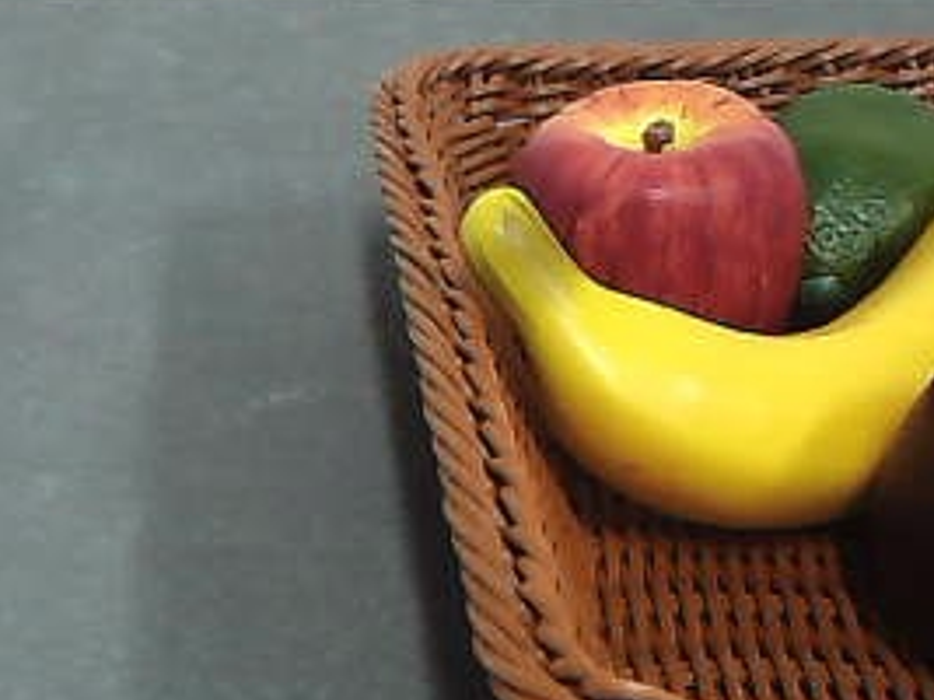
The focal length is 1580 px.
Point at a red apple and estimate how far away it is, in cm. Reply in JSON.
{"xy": [669, 187], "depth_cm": 33.8}
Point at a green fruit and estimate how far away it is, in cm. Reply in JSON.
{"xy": [879, 152], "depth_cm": 38.5}
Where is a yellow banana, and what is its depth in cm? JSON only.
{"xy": [725, 425], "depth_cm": 30.7}
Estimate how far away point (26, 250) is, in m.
0.470
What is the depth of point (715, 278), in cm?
33.9
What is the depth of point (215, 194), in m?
0.507
